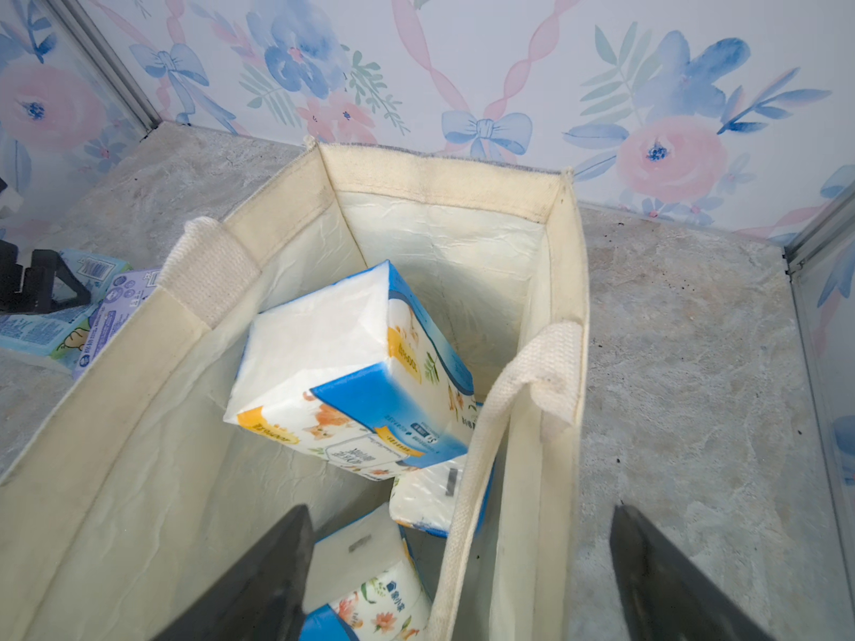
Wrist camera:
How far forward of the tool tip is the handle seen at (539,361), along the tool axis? That'd be 5.9 cm.
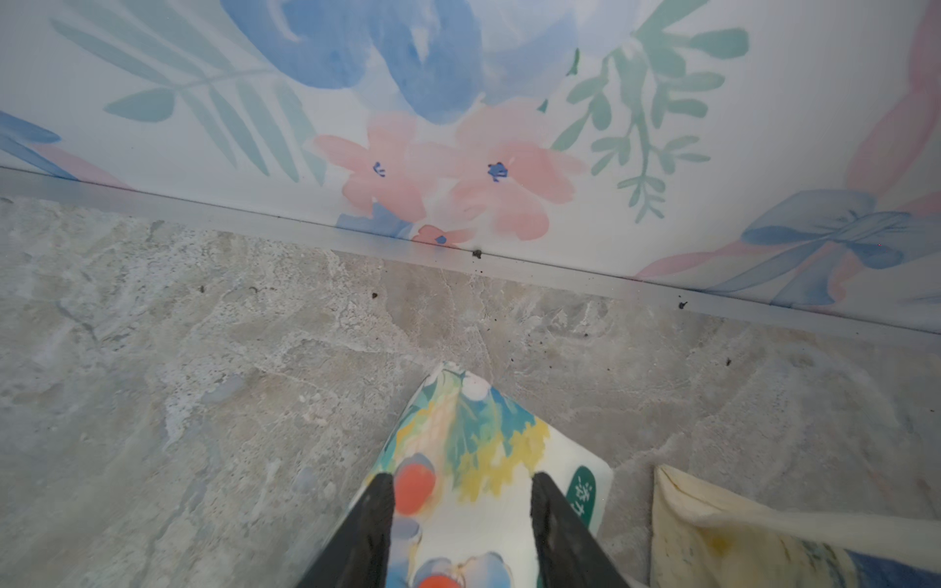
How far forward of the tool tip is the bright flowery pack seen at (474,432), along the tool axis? That'd be 3.0 cm.
